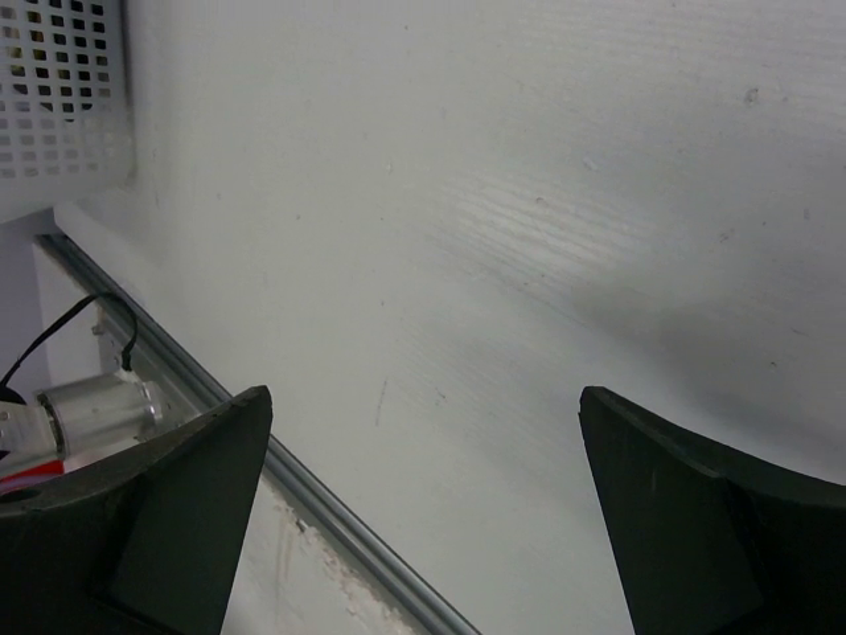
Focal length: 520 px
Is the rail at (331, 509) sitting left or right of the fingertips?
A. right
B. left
B
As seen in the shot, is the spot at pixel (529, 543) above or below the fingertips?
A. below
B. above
A
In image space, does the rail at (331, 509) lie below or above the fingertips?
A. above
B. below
B
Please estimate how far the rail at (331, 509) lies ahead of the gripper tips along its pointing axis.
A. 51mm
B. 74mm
A
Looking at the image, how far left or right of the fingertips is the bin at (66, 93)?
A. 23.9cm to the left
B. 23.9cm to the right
A
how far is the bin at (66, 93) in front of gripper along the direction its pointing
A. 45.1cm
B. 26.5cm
B
